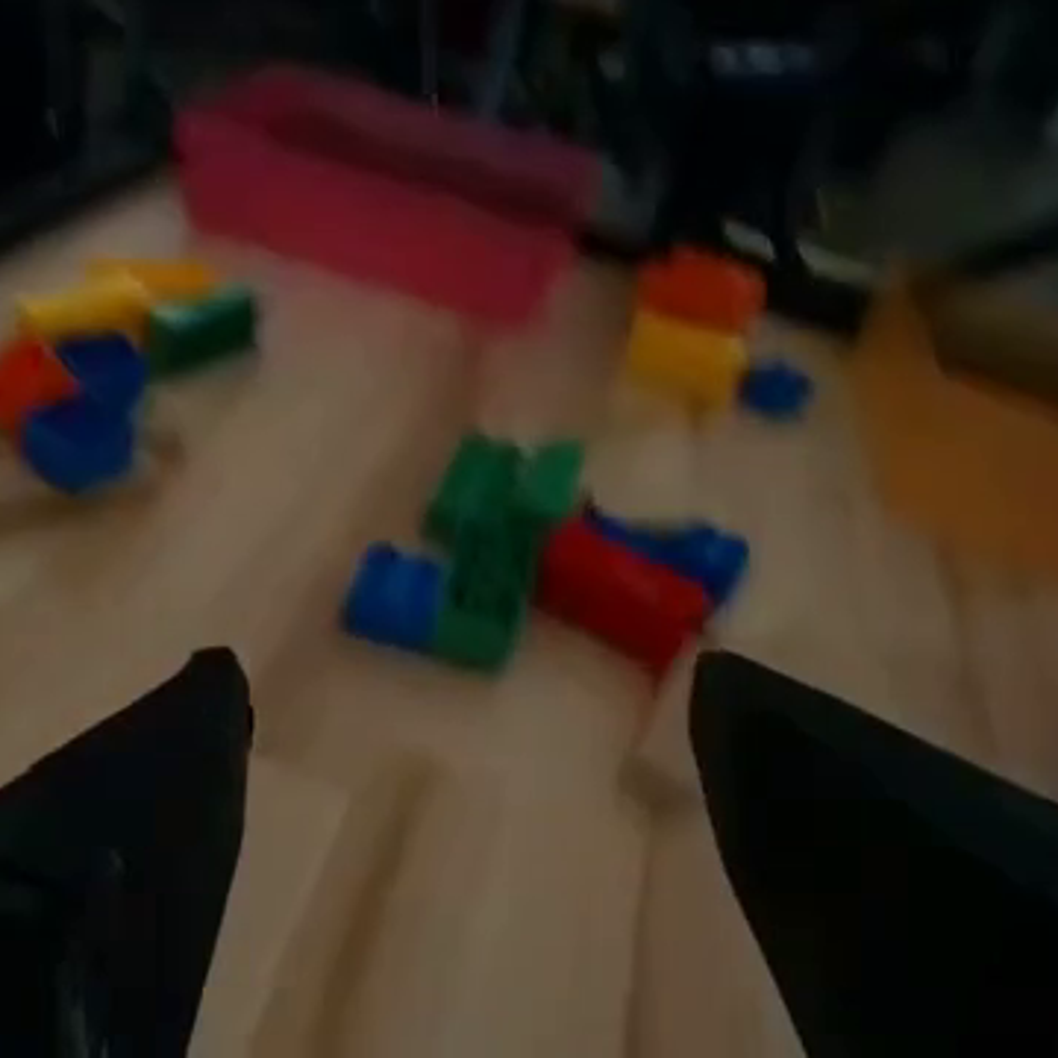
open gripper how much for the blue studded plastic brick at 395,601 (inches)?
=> Probably around 1.3 inches.
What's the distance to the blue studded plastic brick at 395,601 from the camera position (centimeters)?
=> It's 34.6 centimeters away.
